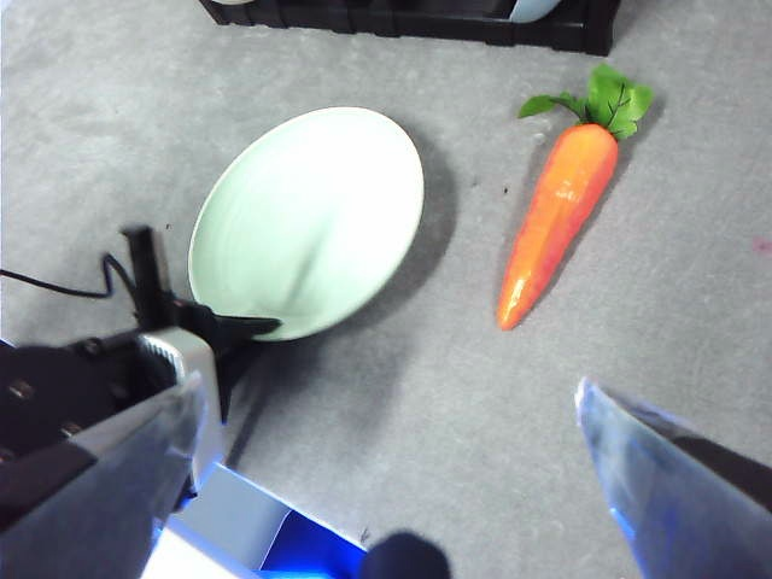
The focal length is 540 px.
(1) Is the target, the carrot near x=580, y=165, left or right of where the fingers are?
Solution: Right.
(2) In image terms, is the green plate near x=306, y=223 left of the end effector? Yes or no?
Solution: Yes.
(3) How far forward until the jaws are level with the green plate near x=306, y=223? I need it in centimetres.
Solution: 30.9 centimetres.
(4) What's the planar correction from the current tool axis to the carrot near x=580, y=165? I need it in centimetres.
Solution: Right by 11.5 centimetres / up by 2.1 centimetres.
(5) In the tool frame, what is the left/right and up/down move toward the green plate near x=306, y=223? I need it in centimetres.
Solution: Left by 7.0 centimetres / down by 3.7 centimetres.
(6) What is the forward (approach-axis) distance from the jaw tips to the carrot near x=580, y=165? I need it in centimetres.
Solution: 22.6 centimetres.
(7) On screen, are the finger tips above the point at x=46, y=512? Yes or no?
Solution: Yes.
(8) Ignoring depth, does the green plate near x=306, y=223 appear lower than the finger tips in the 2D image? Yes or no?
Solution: No.
